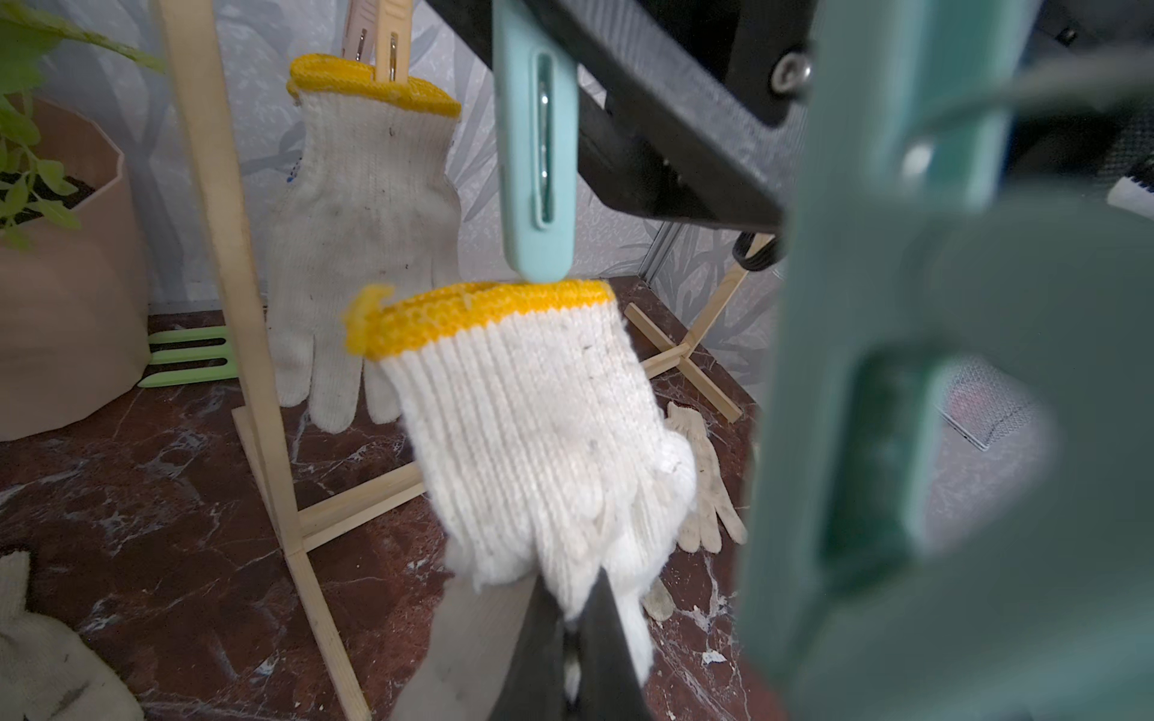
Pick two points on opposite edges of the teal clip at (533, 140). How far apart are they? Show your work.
True span ≈ 1.5 cm
Opposite edges: (497, 142), (577, 138)
Span in pixels = √((577 - 497)² + (142 - 138)²) = 80 px
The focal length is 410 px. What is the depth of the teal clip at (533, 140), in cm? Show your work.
Distance = focal length · true span / span in pixels = 410 · 1.5 / 80 = 7.7 cm
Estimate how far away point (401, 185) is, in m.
0.167
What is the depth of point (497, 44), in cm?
6.8
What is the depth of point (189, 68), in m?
0.118
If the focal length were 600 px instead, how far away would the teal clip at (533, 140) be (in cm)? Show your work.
Distance = focal length · true span / span in pixels = 600 · 1.5 / 80 = 11.2 cm
